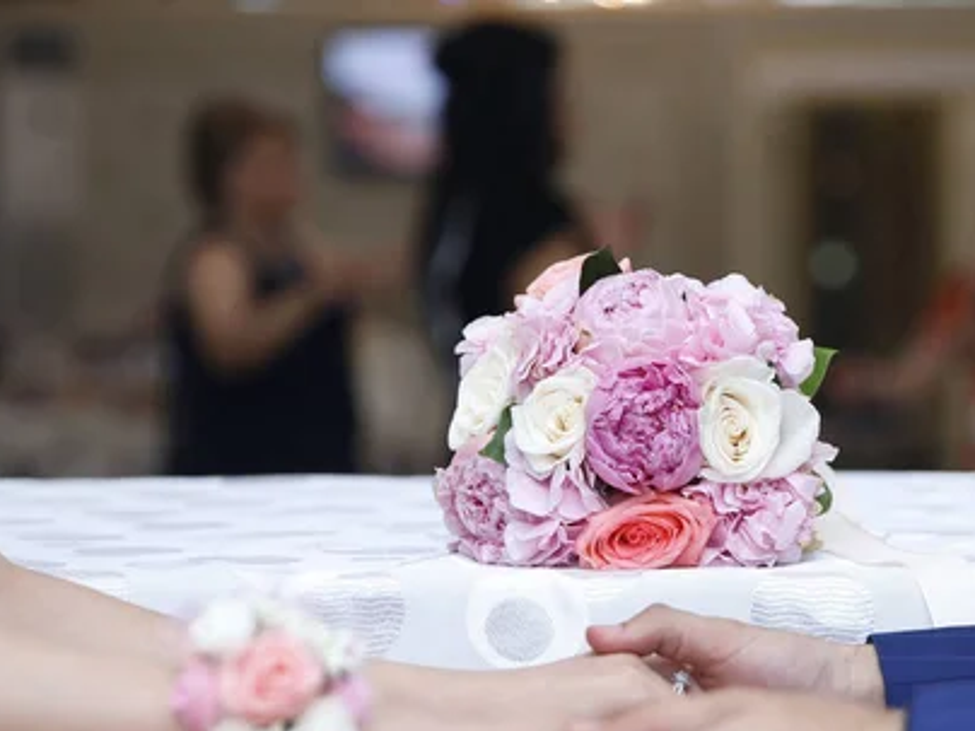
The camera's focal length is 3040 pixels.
Prompt: Teleop here, how wide is the bridal bouquet so I can set the jaws?
Response: Approximately 0.26 m.

Prompt: Let me know the depth of the bridal bouquet.
Response: Approximately 2.12 m.

